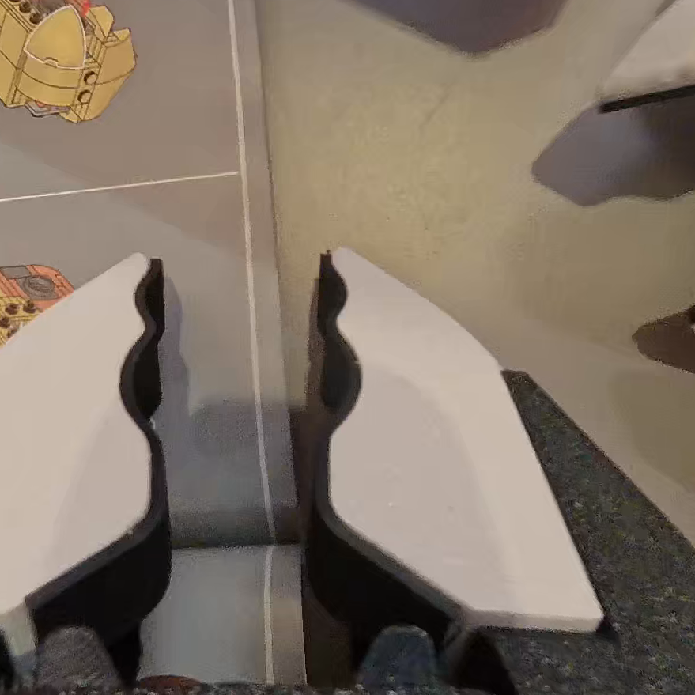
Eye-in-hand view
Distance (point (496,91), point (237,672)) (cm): 15
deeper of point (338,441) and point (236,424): point (236,424)
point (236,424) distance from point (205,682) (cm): 6
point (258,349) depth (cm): 15
